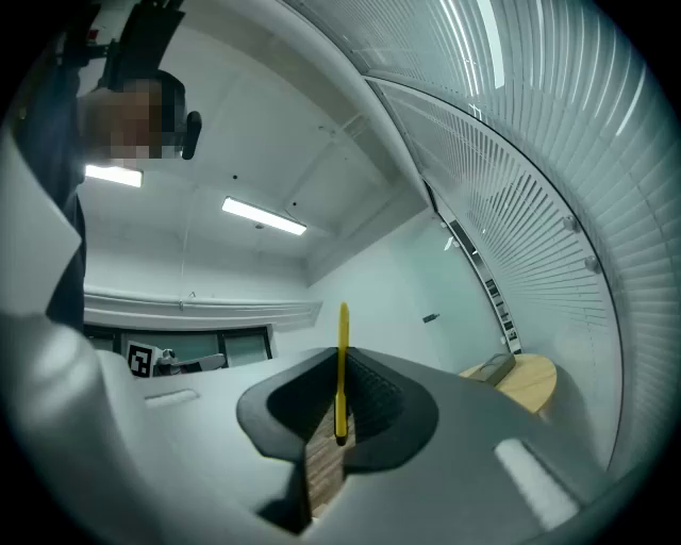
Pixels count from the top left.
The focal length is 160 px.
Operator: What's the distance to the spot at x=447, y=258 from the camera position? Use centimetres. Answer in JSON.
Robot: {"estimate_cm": 195.9}
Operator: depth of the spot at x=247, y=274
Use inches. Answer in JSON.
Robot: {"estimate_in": 109.2}
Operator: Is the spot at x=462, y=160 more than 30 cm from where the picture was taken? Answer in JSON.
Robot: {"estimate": true}
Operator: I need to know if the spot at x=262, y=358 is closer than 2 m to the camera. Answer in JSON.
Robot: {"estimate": false}
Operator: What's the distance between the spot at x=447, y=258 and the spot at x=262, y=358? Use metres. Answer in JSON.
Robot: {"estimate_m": 3.579}
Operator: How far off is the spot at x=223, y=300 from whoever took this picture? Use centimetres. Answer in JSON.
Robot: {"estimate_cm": 211.0}
